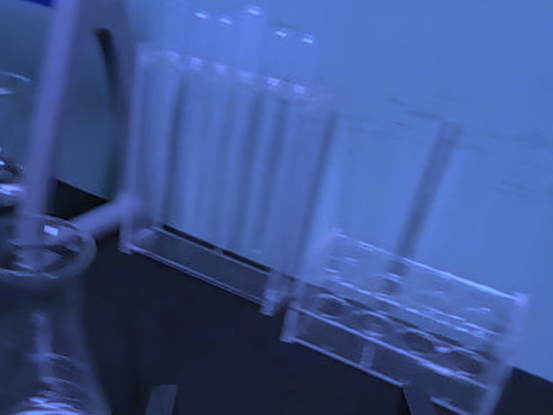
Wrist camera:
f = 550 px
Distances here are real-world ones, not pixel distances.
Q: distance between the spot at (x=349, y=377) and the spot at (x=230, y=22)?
28.0 cm.

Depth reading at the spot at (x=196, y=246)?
52.2 cm.

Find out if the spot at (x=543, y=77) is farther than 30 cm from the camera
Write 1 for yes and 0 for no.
1

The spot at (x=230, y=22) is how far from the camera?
41.6 cm.

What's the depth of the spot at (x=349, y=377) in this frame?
40.2 cm.

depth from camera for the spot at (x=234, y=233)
53.4 cm.

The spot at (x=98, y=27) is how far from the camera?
43.3 cm.

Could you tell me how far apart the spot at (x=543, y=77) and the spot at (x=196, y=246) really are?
32.1 cm.

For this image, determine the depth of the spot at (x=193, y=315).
43.5 cm.

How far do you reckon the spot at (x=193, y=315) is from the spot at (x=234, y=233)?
11.9 cm.

